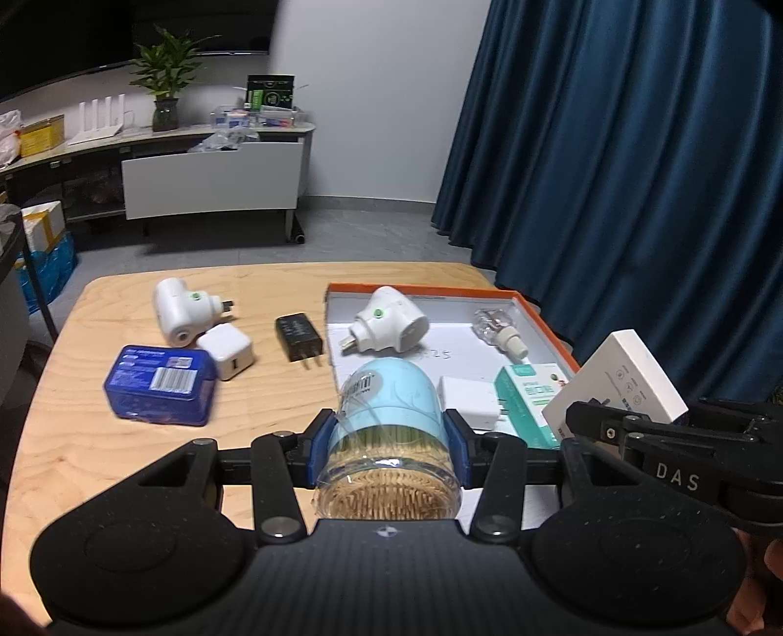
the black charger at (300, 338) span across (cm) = 3
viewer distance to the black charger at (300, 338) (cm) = 32
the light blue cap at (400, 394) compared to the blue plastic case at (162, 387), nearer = light blue cap
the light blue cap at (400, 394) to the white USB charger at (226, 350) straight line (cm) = 20
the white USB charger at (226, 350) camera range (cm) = 28
